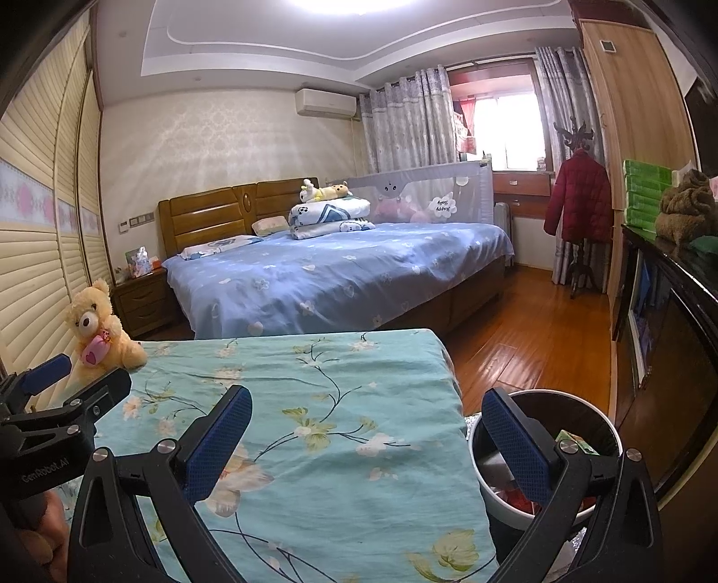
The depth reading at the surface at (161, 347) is 51.3 centimetres.
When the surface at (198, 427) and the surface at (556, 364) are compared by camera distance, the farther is the surface at (556, 364).
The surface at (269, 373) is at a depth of 40.0 centimetres.
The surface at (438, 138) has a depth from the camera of 230.5 centimetres.
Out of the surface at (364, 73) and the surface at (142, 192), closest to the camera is the surface at (142, 192).
